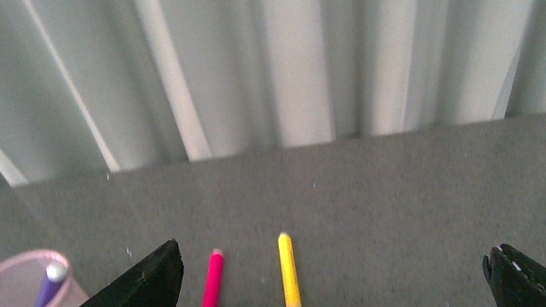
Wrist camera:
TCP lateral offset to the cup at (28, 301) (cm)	26 left
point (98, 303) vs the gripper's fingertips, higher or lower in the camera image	lower
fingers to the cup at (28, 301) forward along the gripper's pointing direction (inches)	6
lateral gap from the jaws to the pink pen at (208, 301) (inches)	4 left
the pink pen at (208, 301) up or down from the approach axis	down
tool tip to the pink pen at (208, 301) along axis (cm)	20
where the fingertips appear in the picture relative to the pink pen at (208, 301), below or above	above
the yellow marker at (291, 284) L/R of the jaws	left
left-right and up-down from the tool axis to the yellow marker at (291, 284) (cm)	2 left; 24 down
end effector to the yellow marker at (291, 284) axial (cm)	21
